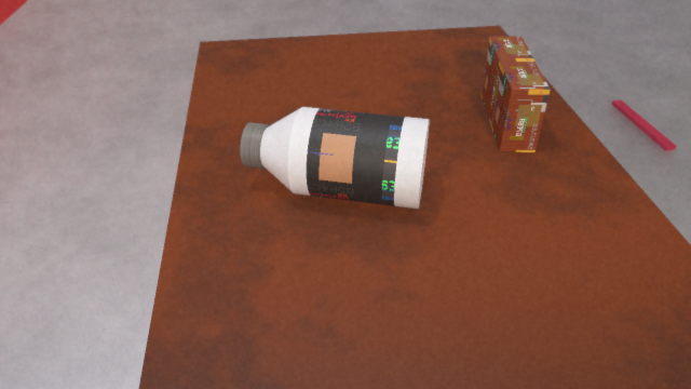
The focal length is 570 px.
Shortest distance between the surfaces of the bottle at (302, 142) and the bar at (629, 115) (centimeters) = 18.8
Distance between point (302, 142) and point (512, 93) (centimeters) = 15.5
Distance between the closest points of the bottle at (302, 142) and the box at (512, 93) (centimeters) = 6.5
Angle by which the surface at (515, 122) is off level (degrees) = 90
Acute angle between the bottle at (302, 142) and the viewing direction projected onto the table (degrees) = 78
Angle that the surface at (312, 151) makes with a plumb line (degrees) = 35
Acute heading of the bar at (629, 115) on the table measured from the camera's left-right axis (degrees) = 78
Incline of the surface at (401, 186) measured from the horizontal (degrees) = 86
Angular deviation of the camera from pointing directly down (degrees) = 52
